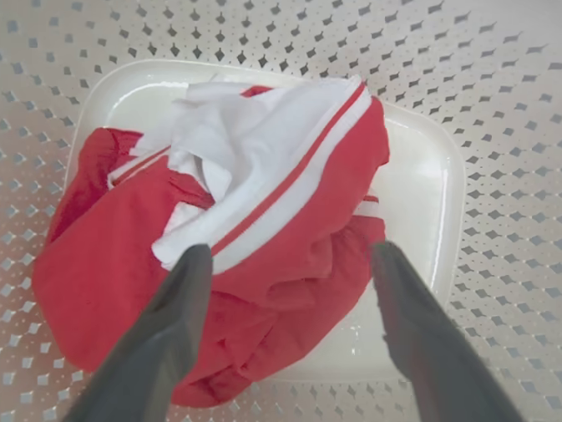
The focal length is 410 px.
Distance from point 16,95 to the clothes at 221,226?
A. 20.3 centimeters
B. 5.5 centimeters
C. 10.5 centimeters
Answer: C
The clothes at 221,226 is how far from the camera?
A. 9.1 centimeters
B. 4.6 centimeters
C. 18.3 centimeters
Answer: C
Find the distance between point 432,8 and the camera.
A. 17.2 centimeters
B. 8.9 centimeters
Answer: A
